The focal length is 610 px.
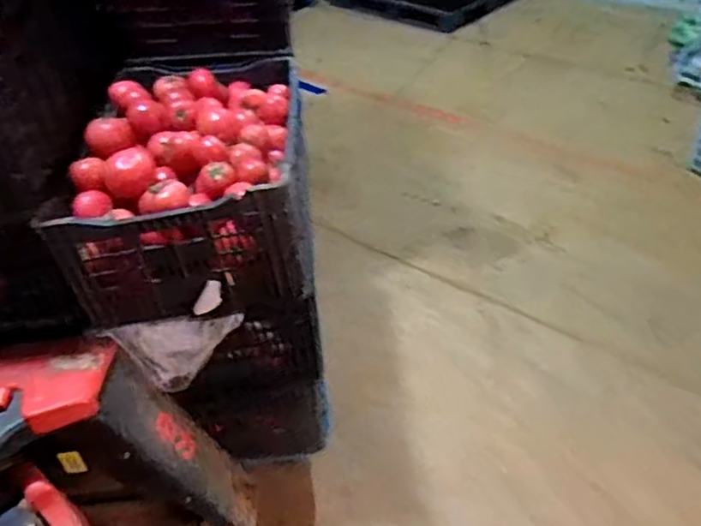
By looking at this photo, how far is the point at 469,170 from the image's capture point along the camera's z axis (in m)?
2.36

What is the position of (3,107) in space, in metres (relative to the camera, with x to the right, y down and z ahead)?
(-0.491, -0.220, 0.857)

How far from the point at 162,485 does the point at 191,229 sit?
0.48 metres

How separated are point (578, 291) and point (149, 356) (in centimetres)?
133.3

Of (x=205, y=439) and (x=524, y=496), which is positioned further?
(x=524, y=496)

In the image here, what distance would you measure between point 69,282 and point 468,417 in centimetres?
101.8

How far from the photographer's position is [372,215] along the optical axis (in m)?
2.56

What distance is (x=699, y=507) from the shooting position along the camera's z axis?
1.36 m

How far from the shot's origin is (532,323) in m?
1.78

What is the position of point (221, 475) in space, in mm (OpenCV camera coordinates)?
(-264, 434, 1238)

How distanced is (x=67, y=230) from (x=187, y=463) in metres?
0.49

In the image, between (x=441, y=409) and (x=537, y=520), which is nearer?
(x=537, y=520)

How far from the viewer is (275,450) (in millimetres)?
1308

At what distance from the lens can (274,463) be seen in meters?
1.35

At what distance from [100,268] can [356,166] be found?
5.988 feet

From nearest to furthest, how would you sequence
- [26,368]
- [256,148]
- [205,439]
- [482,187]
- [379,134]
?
1. [26,368]
2. [256,148]
3. [205,439]
4. [482,187]
5. [379,134]

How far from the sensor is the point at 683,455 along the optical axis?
1.43 metres

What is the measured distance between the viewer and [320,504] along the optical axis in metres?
1.42

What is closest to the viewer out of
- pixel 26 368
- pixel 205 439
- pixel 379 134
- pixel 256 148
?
pixel 26 368

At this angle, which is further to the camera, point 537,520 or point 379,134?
point 379,134

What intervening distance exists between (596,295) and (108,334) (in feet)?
4.67

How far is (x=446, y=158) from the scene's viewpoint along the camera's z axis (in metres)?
2.44

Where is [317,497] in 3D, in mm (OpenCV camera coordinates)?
(-78, 552, 1427)
